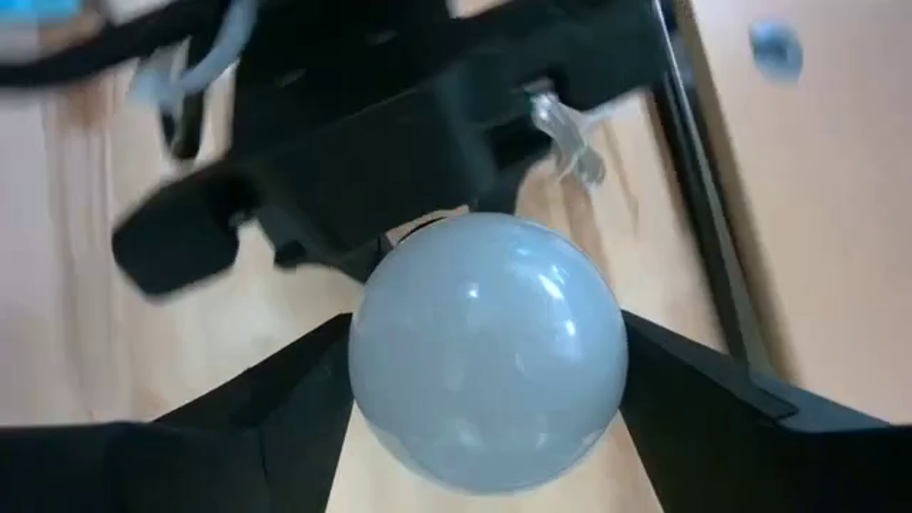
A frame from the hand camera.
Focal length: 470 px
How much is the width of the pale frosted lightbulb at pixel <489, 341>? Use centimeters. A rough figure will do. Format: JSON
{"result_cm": 6}
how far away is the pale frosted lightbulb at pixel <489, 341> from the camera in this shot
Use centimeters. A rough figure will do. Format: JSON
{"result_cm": 9}
